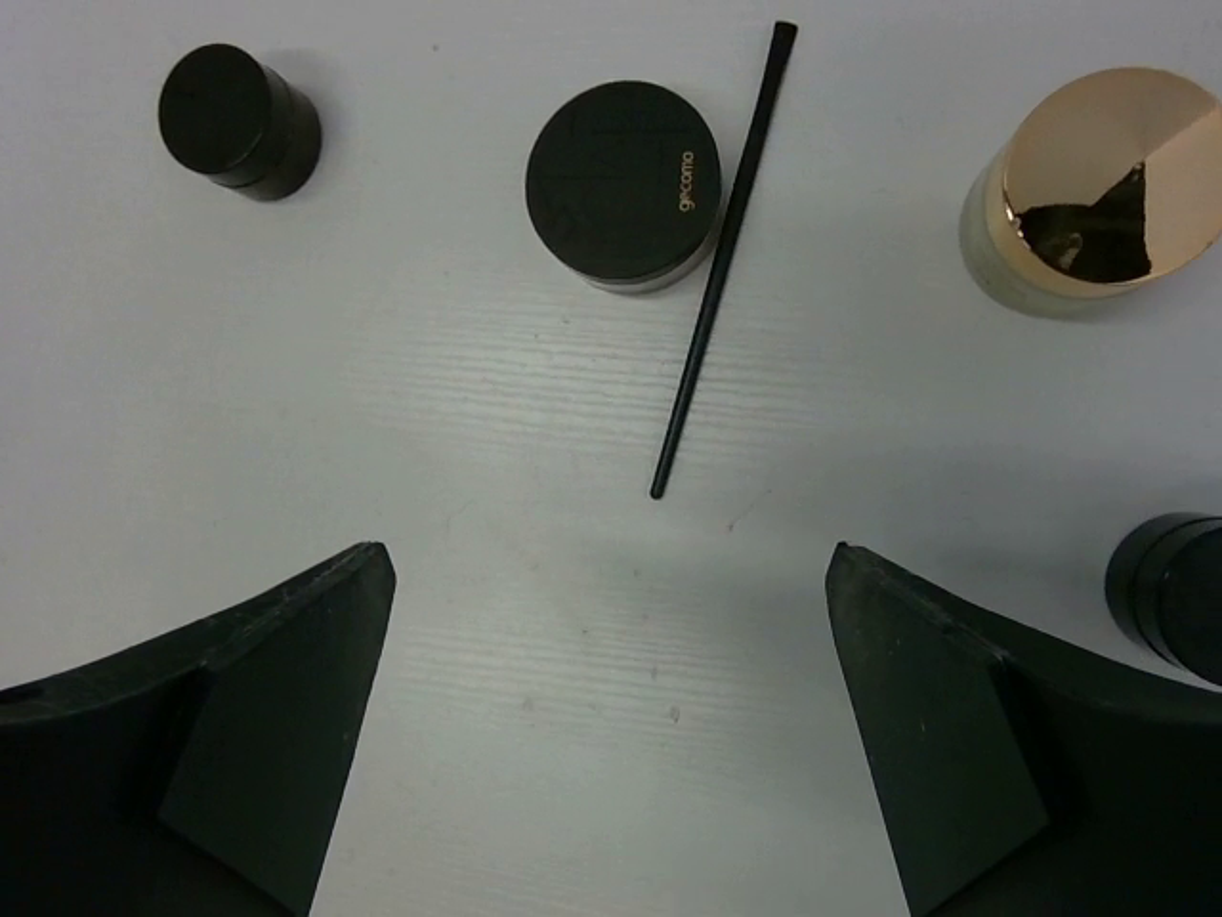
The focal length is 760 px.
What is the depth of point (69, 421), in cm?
30.5
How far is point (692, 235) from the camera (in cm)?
22.7
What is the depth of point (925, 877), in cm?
10.1
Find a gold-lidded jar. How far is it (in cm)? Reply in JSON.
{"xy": [1096, 201], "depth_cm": 18.6}
